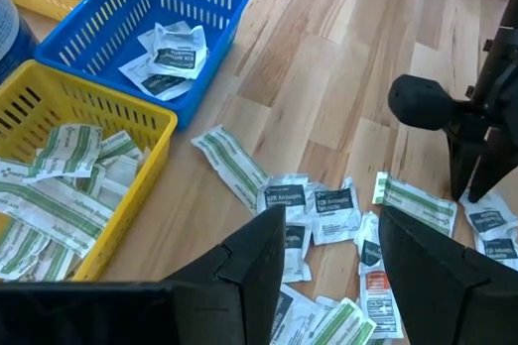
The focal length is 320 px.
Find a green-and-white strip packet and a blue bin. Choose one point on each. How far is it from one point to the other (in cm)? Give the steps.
Green-and-white strip packet: at (434, 210), depth ≈ 31.1 cm
Blue bin: at (91, 44), depth ≈ 26.8 cm
Offset in the image plane ≈ 33.8 cm
Depth offset = 31.1 − 26.8 = 4.3 cm
Distance = √(offset in the image plane² + depth offset²) = √(33.8² + 4.3²) = 34.1 cm
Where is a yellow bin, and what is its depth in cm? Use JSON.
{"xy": [45, 98], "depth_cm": 24.1}
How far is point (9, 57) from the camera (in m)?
0.21
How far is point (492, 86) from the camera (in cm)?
25.1
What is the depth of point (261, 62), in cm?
34.0
